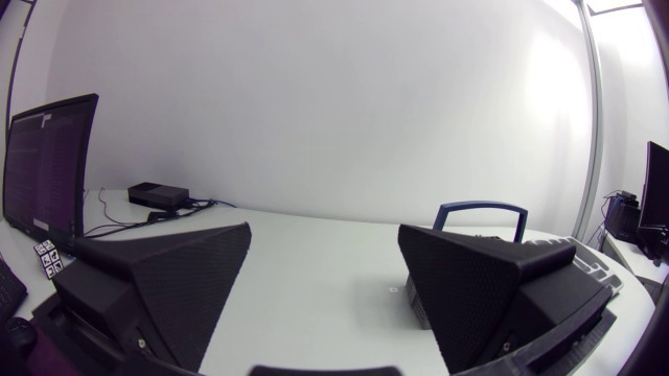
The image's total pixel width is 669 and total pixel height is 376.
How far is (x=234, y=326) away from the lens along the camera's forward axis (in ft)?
0.966

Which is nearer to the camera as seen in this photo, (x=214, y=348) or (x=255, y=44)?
(x=214, y=348)

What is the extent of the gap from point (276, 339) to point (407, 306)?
0.246 m

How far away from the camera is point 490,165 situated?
29.90 inches

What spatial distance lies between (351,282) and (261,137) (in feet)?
1.787

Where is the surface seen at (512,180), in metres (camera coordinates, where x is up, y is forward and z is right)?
(-0.041, 0.765, 0.790)

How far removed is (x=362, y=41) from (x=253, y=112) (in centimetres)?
43.9

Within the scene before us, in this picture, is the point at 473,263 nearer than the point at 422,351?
Yes

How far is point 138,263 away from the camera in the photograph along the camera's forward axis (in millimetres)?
39

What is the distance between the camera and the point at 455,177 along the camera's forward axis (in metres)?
0.774

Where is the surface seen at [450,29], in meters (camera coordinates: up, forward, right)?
(0.518, 0.671, 0.462)

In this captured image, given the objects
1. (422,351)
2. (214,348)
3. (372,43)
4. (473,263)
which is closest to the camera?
(473,263)

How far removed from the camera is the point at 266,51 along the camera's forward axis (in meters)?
0.719

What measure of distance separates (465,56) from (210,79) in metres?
0.938

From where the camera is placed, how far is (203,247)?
0.218 feet

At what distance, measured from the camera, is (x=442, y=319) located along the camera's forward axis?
64 mm

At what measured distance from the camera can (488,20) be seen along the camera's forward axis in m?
0.644

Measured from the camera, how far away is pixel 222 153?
793 mm

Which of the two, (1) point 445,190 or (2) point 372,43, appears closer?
(2) point 372,43

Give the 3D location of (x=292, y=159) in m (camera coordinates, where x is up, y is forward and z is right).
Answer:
(0.037, 0.787, -0.108)

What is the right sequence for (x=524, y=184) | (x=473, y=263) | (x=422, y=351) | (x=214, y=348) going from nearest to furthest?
(x=473, y=263), (x=214, y=348), (x=422, y=351), (x=524, y=184)

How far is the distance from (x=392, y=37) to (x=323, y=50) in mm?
243

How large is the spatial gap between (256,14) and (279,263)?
2.648ft
